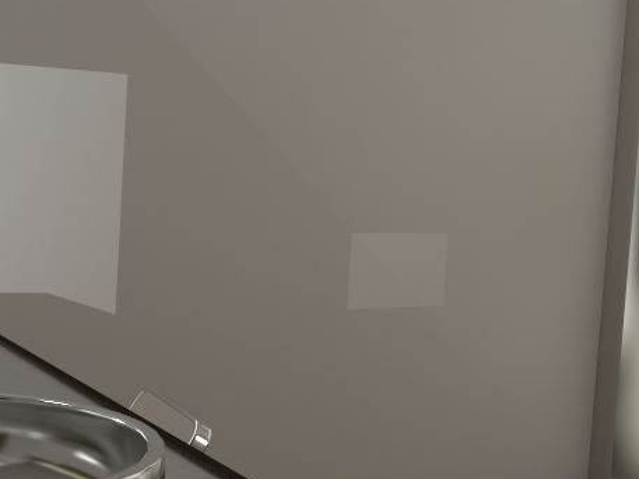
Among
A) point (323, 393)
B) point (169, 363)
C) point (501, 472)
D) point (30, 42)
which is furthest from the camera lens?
point (501, 472)

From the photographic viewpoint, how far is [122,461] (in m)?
0.99

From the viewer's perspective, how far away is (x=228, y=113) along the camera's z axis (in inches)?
177

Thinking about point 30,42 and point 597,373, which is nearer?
point 30,42

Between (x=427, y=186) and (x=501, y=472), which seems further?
(x=501, y=472)

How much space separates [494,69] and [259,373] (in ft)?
5.21

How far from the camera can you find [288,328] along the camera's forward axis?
4.72 meters

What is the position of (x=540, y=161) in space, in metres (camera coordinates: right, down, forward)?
(0.93, -0.33, 5.28)

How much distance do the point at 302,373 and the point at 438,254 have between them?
0.76 metres

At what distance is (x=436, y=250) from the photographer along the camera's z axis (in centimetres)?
505

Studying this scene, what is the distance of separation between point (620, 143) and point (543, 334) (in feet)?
2.98

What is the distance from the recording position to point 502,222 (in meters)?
5.21

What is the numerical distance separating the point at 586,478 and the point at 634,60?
186cm

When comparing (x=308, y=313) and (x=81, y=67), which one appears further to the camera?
(x=308, y=313)

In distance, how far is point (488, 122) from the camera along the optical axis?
16.8ft

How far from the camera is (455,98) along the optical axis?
5.01m

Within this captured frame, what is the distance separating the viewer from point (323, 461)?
4.87 meters

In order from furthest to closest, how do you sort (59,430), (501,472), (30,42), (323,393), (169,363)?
(501,472) > (323,393) > (169,363) > (30,42) > (59,430)

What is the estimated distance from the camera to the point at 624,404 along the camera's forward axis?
5406 millimetres

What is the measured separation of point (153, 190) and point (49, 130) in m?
0.44

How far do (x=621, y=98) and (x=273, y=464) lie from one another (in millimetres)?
2223

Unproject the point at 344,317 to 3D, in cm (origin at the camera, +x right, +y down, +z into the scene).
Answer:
(10, 30, 484)

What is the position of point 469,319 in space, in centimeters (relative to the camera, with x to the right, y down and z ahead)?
(62, 33, 517)
